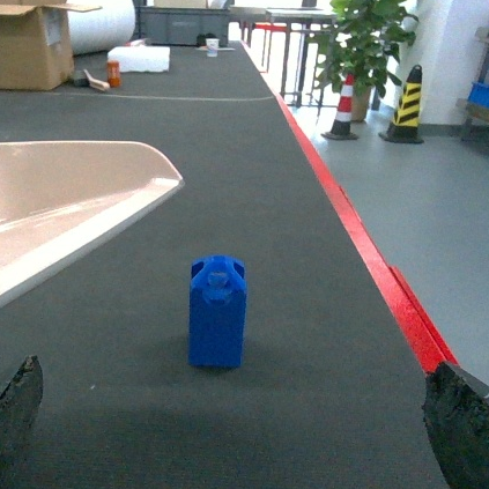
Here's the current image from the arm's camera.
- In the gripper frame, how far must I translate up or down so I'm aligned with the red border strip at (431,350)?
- down 8.5 inches
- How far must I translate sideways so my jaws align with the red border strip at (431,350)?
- right 8.2 inches
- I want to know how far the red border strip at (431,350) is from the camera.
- 16.5 inches
